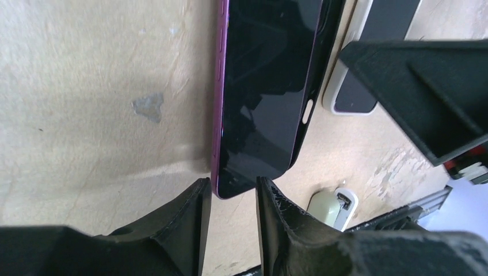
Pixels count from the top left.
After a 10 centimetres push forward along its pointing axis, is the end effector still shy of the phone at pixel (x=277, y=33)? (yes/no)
no
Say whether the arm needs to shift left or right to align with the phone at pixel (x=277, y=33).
right
